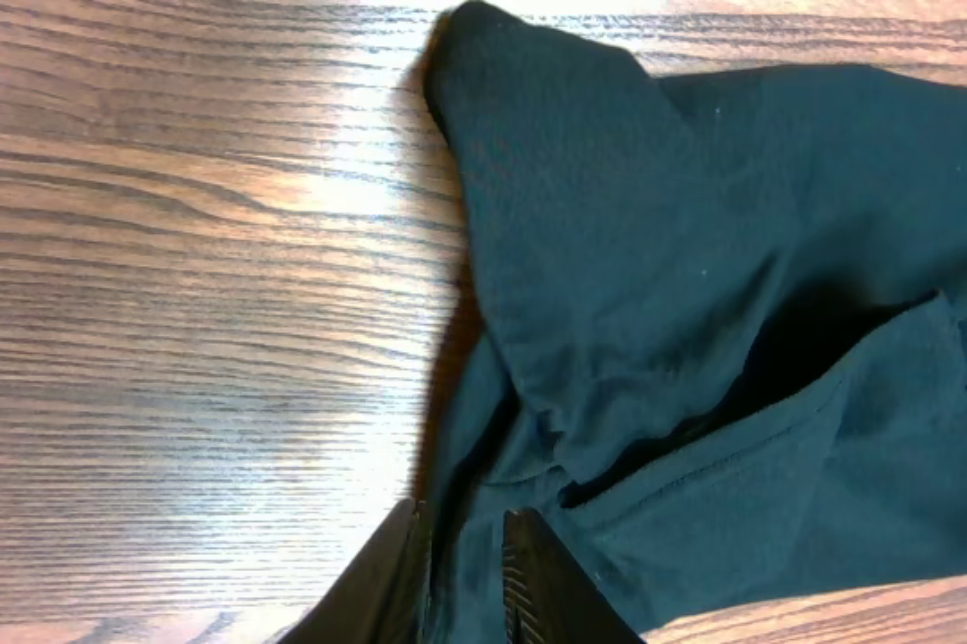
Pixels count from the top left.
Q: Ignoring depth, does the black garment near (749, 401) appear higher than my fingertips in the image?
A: Yes.
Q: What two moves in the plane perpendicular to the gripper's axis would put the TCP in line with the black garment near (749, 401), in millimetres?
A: To center the black garment near (749, 401) on the tool axis, the gripper moves 106mm to the right and 50mm down.
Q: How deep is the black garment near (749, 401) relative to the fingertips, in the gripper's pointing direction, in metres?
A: The black garment near (749, 401) is 0.113m ahead.
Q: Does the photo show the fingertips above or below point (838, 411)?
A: The fingertips appear below point (838, 411) in the photo.
